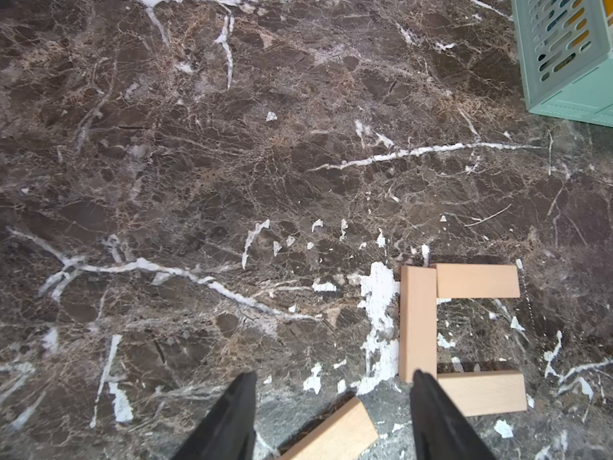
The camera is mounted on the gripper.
From the fingertips, the distance to the plank at pixel x=490, y=392 comes to 22.7cm.
